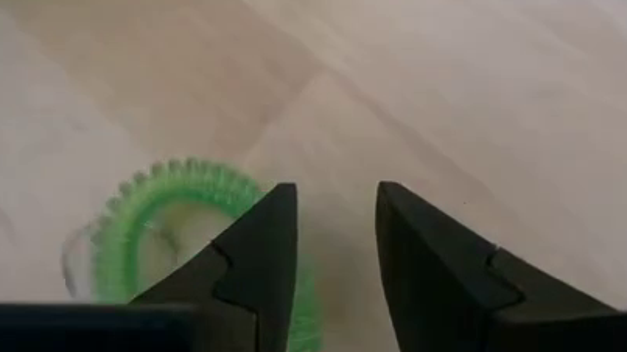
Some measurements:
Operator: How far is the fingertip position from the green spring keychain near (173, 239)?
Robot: 4.2cm
